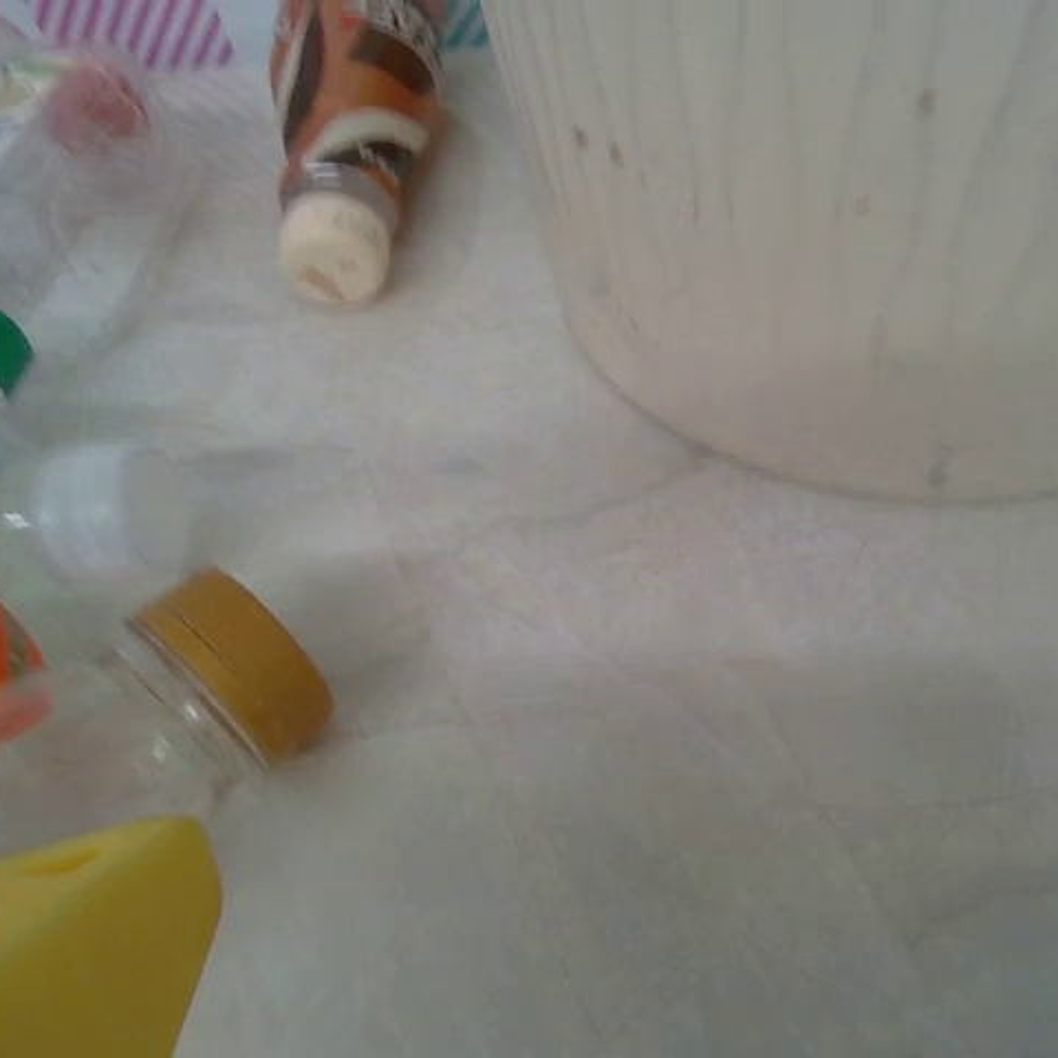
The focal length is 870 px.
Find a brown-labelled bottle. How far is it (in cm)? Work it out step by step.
Location: (358, 113)
Opposite edges: (283, 150), (424, 153)
Apparent span = √((424 − 283)² + (153 − 150)²) = 141 px
Physical span ≈ 4.7 cm
Distance = focal length × physical span / apparent span = 870 × 4.7 / 141 = 29.0 cm
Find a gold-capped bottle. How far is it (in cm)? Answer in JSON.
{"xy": [212, 673], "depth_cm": 15.4}
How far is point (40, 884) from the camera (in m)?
0.07
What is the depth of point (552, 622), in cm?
19.9
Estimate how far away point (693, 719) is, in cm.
18.2
